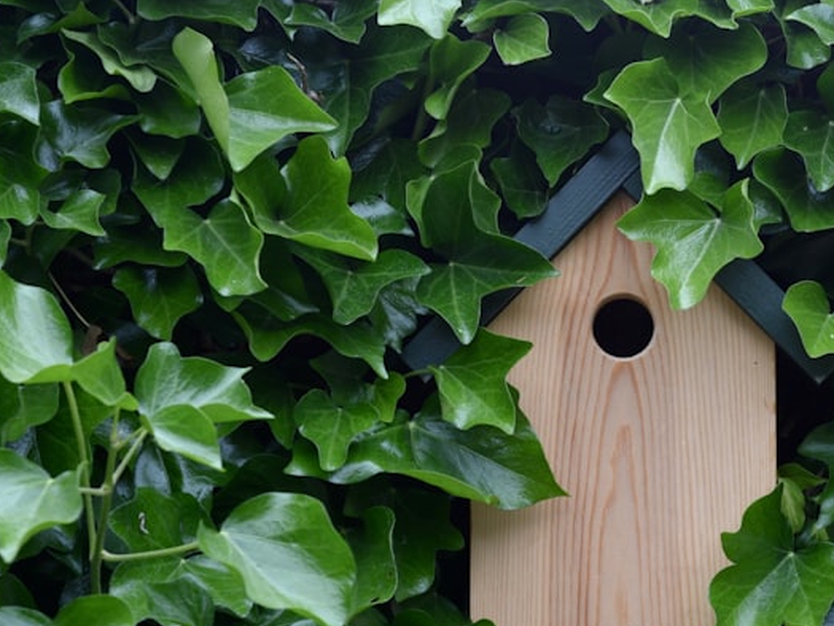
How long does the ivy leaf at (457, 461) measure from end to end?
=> 3.9 in
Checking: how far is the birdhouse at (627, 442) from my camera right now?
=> 38.5 in
